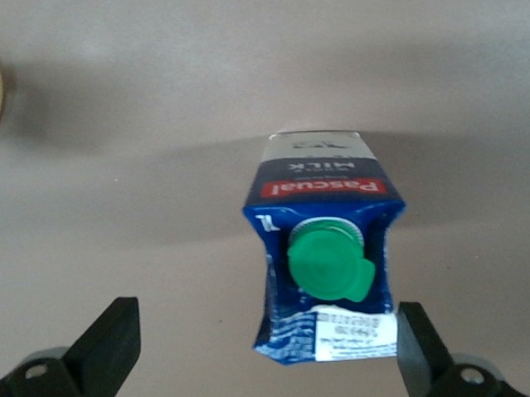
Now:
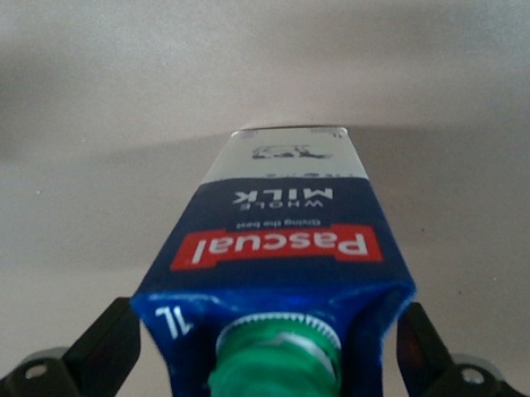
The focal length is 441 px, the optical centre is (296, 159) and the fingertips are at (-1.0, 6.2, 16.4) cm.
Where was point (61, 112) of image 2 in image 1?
[139, 117]
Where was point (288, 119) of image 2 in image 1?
[313, 125]
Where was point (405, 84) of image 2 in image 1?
[405, 100]
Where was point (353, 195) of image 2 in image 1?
[367, 165]
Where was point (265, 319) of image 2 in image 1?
[319, 220]
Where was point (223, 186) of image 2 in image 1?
[279, 161]
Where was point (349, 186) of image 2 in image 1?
[364, 161]
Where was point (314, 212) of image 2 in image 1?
[342, 173]
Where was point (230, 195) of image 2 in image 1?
[285, 165]
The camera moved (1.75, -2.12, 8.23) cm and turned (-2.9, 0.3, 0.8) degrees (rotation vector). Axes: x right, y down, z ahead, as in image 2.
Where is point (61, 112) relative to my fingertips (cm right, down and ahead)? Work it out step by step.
Match in image 1: (139, 117)
Lens distortion: small
With the camera's turn undone = (139, 117) rotated by (2.9, -0.3, -0.8) degrees = (135, 96)
Shift in x = 135 - 61 = 74 px
Pixels from centre = 135 - 296 = -161 px
Depth = (focal length · move right - pixels from centre · move ahead) / shift = (441 · 1.75 - (-161) · 8.23) / 74 = (771.75 - (-1325.03)) / 74 = 2096.78 / 74 = 28.3 cm
Right of the camera ≈ -15.2 cm
Down from the camera ≈ -3.1 cm
Offset = (right, down, depth) - fingertips = (-15.2, -3.1, 28.3) - (-1.0, 6.2, 16.4) = (-14.2, -9.3, 11.9) cm
Between the fingers? no
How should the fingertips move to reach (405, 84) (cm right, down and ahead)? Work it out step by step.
Match in image 1: (405, 100)
Lens distortion: small
With the camera's turn undone = (405, 100) rotated by (2.9, -0.3, -0.8) degrees = (402, 76)
Shift in y = 76 - 84 = -8 px, too small to triangulate
Depth ≈ 27.8 cm
Right of the camera = (x - centre x) · depth / focal length = (405 - 296) · 27.8 / 441 = 6.9 cm
Down from the camera = (y - centre y) · depth / focal length = (84 - 159) · 27.8 / 441 = -4.7 cm
Offset = (right, down, depth) - fingertips = (6.9, -4.7, 27.8) - (-1.0, 6.2, 16.4) = (7.9, -10.9, 11.4) cm
Between the fingers? no
